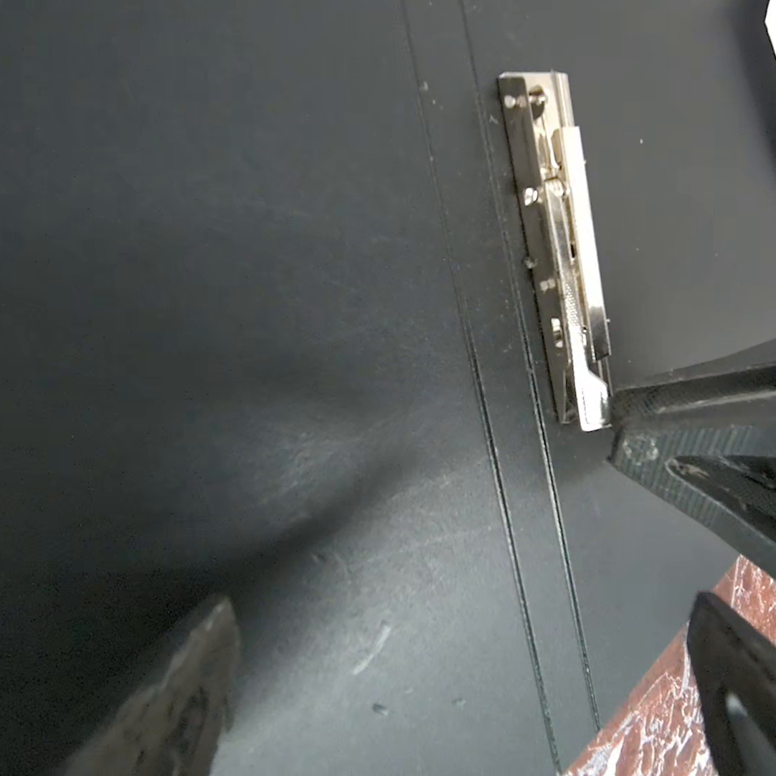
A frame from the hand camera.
How distant is the metal clip at (544, 153) from the gripper fingertips? Report lengths in centimeters.
11.7 centimetres
